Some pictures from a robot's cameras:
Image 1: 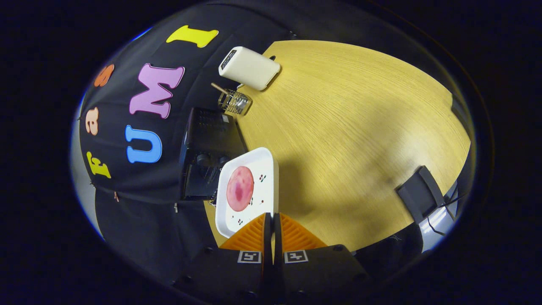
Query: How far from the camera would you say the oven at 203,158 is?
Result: 31.7 cm.
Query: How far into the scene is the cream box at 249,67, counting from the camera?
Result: 30.4 cm.
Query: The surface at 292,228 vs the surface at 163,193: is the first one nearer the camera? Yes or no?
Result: Yes.
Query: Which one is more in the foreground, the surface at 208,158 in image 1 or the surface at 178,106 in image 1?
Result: The surface at 208,158 in image 1.
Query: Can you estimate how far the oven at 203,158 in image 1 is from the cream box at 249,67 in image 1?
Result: 30.9 cm.
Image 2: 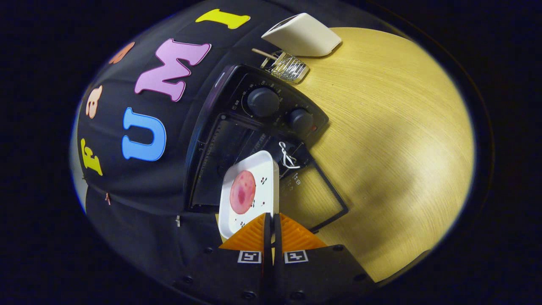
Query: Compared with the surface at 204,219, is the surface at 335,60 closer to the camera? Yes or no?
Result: Yes.
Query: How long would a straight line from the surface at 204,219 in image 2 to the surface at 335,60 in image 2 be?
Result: 106.5 cm.
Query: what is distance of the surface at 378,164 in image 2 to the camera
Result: 15.9 cm.
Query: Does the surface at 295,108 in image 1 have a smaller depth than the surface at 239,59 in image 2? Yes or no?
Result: Yes.
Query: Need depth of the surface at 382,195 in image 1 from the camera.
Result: 15.4 cm.
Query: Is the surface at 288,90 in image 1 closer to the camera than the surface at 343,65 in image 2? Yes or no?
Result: No.
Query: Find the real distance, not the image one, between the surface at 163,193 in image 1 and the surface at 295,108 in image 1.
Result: 125.7 cm.
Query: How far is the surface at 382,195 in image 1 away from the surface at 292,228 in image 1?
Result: 15.3 cm.
